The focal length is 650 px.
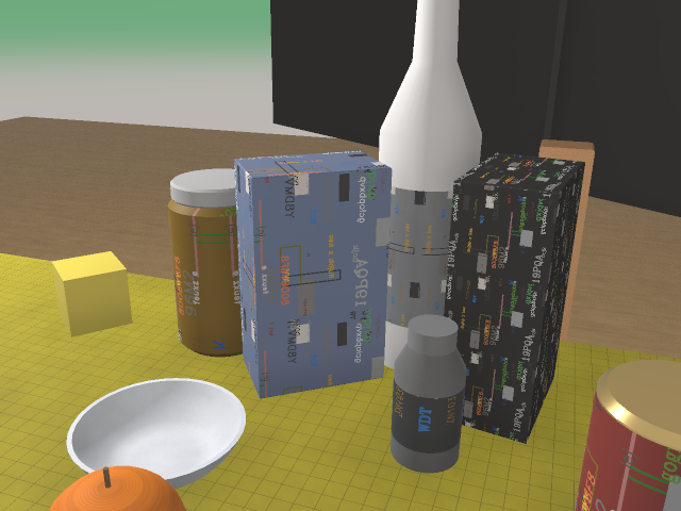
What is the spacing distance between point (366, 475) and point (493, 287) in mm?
142

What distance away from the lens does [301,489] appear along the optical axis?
39.4 centimetres

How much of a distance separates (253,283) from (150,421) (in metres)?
0.117

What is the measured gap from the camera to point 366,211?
0.461 m

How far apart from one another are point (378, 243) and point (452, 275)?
0.069 meters

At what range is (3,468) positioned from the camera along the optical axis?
1.333 feet

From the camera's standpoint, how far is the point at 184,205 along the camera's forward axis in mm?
502

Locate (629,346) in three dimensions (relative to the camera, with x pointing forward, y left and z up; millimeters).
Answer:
(1940, -850, -267)

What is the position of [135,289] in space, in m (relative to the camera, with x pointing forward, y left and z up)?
(0.672, 0.212, -0.035)

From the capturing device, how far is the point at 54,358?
536 millimetres

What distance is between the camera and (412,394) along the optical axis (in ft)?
1.295

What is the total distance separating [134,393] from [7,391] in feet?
0.393

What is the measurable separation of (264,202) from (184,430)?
6.44 inches

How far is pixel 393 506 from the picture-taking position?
382 millimetres

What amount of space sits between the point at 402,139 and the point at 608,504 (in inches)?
10.51

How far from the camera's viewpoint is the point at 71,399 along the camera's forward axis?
48.0 cm

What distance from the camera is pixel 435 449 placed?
40.4cm

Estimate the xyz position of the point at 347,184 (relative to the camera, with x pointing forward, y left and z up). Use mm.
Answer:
(449, -5, 49)
